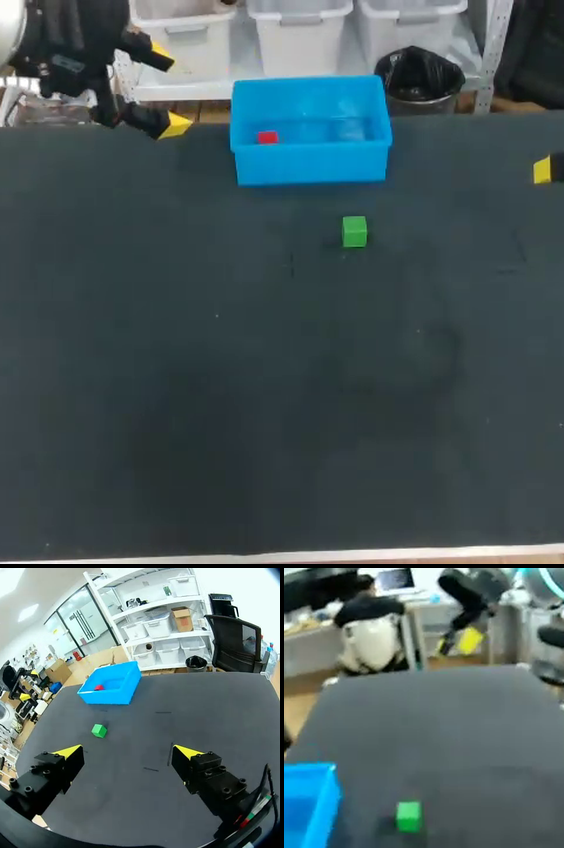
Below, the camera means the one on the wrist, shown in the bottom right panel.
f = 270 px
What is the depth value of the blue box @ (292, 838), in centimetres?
It's 33.6 cm away.
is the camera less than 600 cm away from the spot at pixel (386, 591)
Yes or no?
Yes
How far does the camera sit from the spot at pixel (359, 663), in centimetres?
Close to 211.3 cm.
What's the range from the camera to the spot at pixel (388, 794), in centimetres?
The depth is 42.3 cm.
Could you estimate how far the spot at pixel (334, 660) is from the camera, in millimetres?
Roughly 3052 mm from the viewpoint.
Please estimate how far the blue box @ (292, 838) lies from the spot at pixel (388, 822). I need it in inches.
The distance is about 6.0 in.
